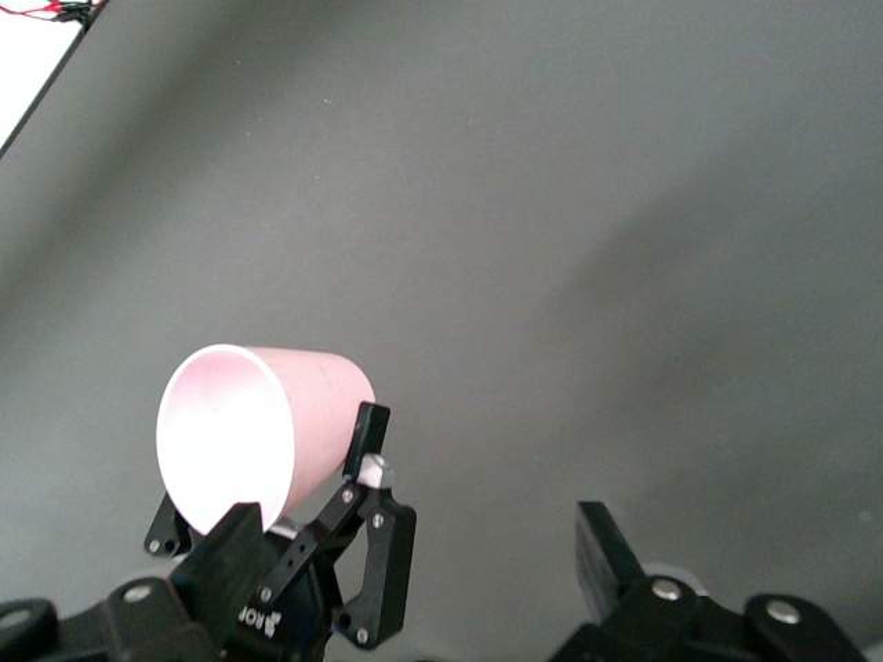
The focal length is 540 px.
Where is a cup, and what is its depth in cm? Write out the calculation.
Position in the image: (262, 428)
Opposite edges: (157, 434), (347, 448)
Size in pixels = √((347 - 157)² + (448 - 434)²) = 191 px
Real size ≈ 8.4 cm
Depth = focal length · real size / size in pixels = 540 · 8.4 / 191 = 23.7 cm
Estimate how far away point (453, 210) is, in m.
0.59
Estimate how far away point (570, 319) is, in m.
0.61
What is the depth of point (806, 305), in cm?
56.5
